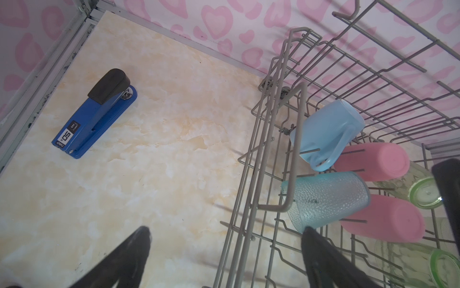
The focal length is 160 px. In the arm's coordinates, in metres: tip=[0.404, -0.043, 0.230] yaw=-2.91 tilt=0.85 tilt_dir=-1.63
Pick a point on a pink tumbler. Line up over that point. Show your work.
Pink tumbler: pixel (395, 223)
Where the gripper would land: (184, 215)
Gap right in the picture: about 0.307 m
Gap up in the picture: about -0.012 m
Picture right, in the arm's axes = (cos(yaw), sin(yaw)) = (cos(-2.91), sin(-2.91)) = (-0.973, -0.230)
Picture up, in the arm's axes = (-sin(yaw), cos(yaw)) = (0.230, -0.973)
Move = gap right * picture right + gap up * picture up = 0.307 * (-0.973, -0.230) + (-0.012) * (0.230, -0.973) = (-0.301, -0.059) m
New position = tip + move = (0.404, -0.043) + (-0.301, -0.059) = (0.103, -0.102) m
Length of the move = sqrt((-0.301)^2 + (-0.059)^2) = 0.307 m
Lined up before the move (within 0.02 m)? 0.307 >= 0.02, so no
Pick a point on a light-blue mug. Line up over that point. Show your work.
Light-blue mug: pixel (334, 124)
Where the gripper would land: (184, 215)
Gap right in the picture: about 0.223 m
Gap up in the picture: about 0.133 m
Picture right, in the arm's axes = (cos(yaw), sin(yaw)) = (cos(-2.91), sin(-2.91)) = (-0.973, -0.230)
Picture up, in the arm's axes = (-sin(yaw), cos(yaw)) = (0.230, -0.973)
Move = gap right * picture right + gap up * picture up = 0.223 * (-0.973, -0.230) + 0.133 * (0.230, -0.973) = (-0.186, -0.181) m
New position = tip + move = (0.404, -0.043) + (-0.186, -0.181) = (0.218, -0.224) m
Length of the move = sqrt((-0.186)^2 + (-0.181)^2) = 0.260 m
Lined up before the move (within 0.02 m)? 0.260 >= 0.02, so no
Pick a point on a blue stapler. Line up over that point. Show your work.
Blue stapler: pixel (112, 94)
Where the gripper would land: (184, 215)
Gap right in the picture: about -0.132 m
Gap up in the picture: about 0.178 m
Picture right, in the arm's axes = (cos(yaw), sin(yaw)) = (cos(-2.91), sin(-2.91)) = (-0.973, -0.230)
Picture up, in the arm's axes = (-sin(yaw), cos(yaw)) = (0.230, -0.973)
Move = gap right * picture right + gap up * picture up = -0.132 * (-0.973, -0.230) + 0.178 * (0.230, -0.973) = (0.169, -0.143) m
New position = tip + move = (0.404, -0.043) + (0.169, -0.143) = (0.573, -0.186) m
Length of the move = sqrt(0.169^2 + (-0.143)^2) = 0.221 m
Lined up before the move (within 0.02 m)? 0.221 >= 0.02, so no
